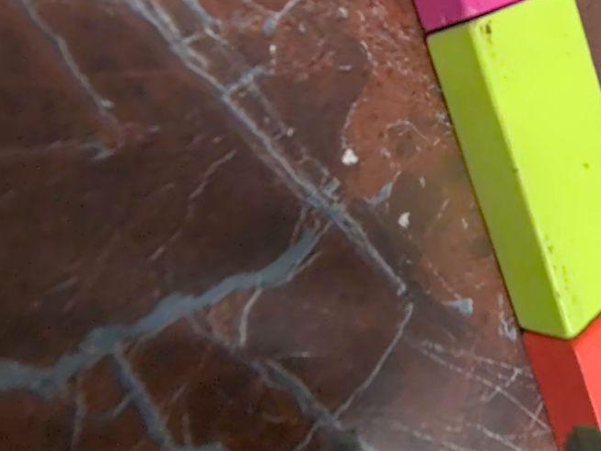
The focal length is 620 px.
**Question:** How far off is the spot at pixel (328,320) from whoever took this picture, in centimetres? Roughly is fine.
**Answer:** 11

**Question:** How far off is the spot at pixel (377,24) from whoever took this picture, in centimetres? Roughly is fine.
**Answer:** 11

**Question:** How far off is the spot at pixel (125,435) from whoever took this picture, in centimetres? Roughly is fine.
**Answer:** 10

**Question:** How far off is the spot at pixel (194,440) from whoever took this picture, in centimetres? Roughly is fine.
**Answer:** 10

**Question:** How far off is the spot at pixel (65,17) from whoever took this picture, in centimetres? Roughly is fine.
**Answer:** 9

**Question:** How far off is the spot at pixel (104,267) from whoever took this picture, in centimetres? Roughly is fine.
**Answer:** 10

